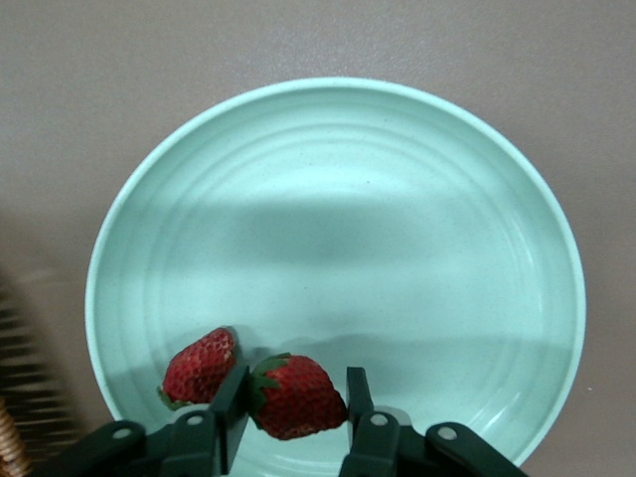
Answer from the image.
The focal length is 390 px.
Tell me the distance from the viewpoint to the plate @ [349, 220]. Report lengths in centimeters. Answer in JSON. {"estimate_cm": 16.6}
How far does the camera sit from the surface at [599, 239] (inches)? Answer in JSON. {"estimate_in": 6.6}
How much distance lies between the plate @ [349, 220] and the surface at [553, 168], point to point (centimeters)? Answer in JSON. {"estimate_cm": 8.9}
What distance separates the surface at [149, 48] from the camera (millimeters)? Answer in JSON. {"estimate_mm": 155}
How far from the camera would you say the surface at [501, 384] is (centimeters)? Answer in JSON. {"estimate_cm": 17.2}
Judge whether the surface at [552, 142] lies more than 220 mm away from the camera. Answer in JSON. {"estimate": false}
